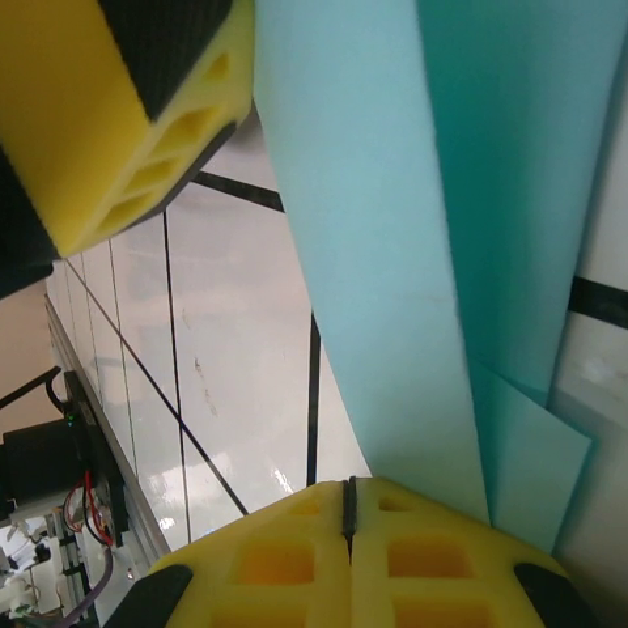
Is the target, the paper at pixel (445, 223), left or right of where the fingers are?
A: left B: right
=> B
Guess how far the paper at pixel (445, 223) is from the lens.
A: 12 cm B: 23 cm C: 3 cm D: 6 cm
=> D
